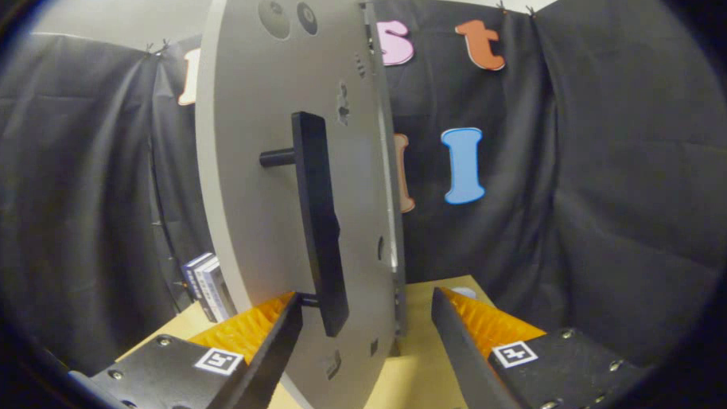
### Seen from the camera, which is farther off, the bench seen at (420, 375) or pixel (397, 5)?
Pixel (397, 5) is more distant.

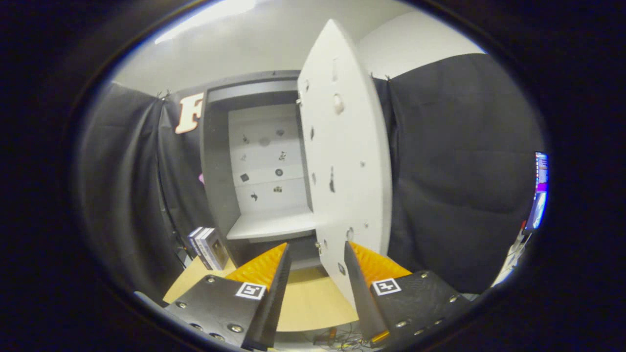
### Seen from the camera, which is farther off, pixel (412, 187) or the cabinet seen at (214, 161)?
Pixel (412, 187) is more distant.

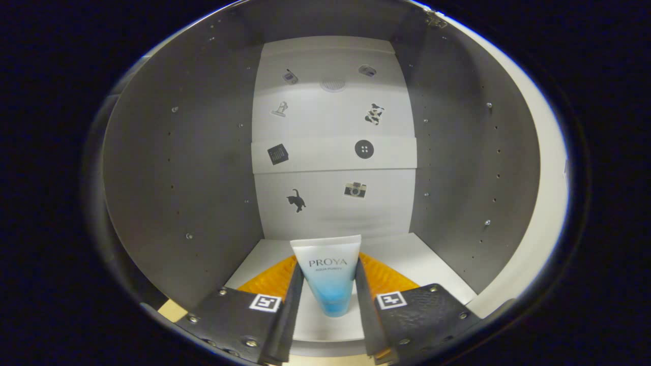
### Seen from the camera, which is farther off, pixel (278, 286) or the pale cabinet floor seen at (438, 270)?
The pale cabinet floor seen at (438, 270) is more distant.

